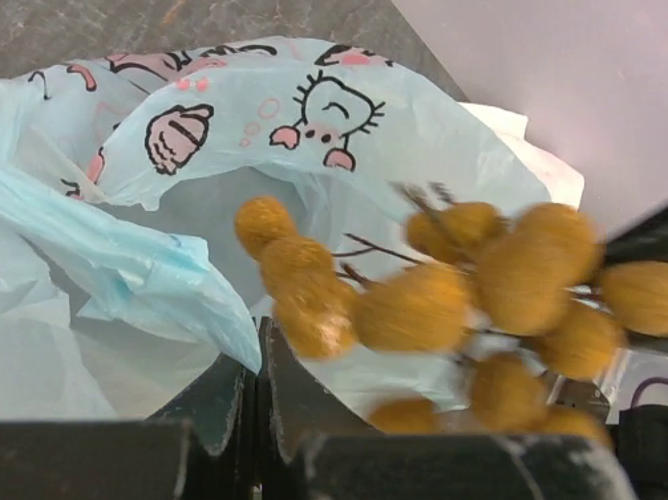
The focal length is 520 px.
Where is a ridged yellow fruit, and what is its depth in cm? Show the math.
Position in the image: (642, 291)
Opposite edges: (640, 261), (640, 332)
Apparent size = 332 - 261 = 71 px
Actual size ~ 1.9 cm
Distance = focal length * actual size / apparent size = 520 * 1.9 / 71 = 13.9 cm
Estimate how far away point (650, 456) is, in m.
0.465
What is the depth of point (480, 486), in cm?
3.2
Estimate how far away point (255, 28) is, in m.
0.527
